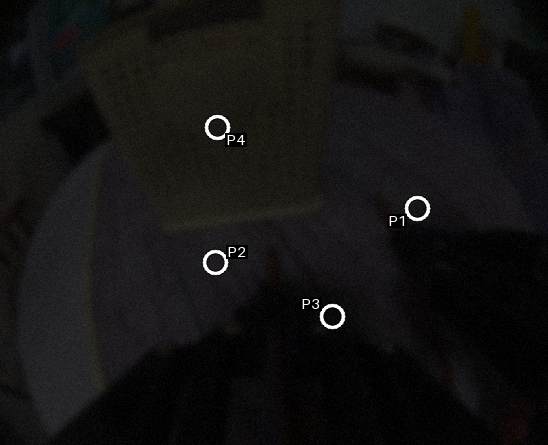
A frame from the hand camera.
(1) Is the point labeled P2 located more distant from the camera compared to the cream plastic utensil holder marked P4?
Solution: Yes
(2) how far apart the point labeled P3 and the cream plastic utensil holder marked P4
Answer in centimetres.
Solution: 12.2 cm
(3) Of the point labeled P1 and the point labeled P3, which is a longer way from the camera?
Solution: The point labeled P1
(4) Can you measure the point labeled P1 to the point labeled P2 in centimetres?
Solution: 17.3 cm
